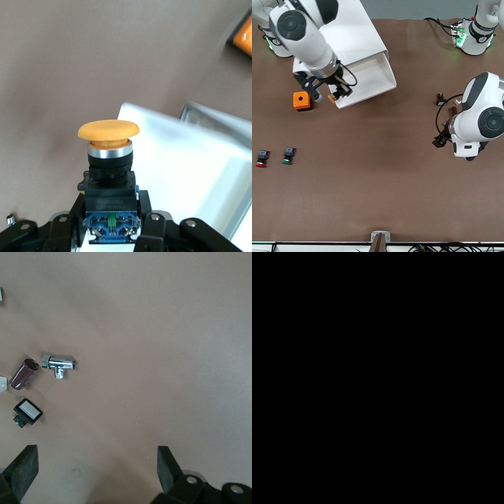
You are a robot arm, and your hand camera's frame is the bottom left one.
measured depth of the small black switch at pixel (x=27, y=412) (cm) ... 41
